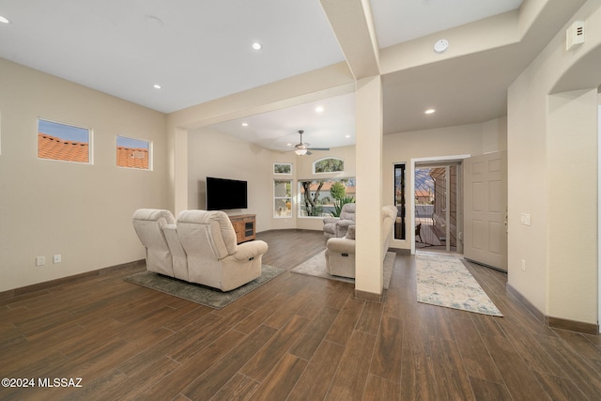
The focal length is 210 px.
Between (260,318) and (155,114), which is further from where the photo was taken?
(155,114)

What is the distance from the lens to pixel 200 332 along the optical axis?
6.48 feet

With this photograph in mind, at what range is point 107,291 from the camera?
2881mm

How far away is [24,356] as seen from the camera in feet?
5.52

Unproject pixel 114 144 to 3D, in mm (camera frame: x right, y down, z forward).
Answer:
(-3401, -1028, 3762)

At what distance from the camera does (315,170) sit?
311 inches

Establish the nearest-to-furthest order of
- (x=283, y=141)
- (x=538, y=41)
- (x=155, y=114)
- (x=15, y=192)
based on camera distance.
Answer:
(x=538, y=41) < (x=15, y=192) < (x=155, y=114) < (x=283, y=141)

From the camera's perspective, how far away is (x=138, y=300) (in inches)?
102

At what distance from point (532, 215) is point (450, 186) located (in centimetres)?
332

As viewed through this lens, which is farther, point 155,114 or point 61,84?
point 155,114

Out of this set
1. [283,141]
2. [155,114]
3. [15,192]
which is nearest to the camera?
[15,192]

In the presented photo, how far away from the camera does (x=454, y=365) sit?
1582 mm

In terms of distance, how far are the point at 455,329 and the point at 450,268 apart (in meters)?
2.17

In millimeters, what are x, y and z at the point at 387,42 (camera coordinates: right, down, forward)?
(1028, -1867, 2439)

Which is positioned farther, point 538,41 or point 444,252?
point 444,252

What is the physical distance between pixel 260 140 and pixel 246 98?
308 cm

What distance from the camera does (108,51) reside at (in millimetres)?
2629

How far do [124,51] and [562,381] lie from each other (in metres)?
5.30

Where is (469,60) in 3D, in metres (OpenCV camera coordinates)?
(1.89, -1.57, 2.32)

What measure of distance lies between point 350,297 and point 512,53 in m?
3.30

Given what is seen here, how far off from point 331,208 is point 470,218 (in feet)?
14.1

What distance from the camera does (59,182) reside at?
3.18 m

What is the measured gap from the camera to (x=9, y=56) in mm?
2697
